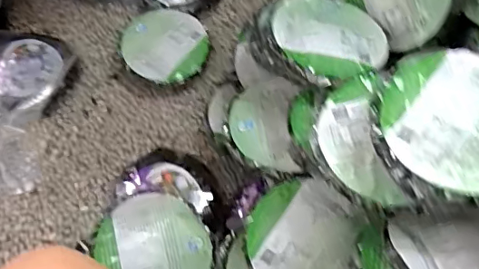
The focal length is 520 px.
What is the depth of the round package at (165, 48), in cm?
96.8
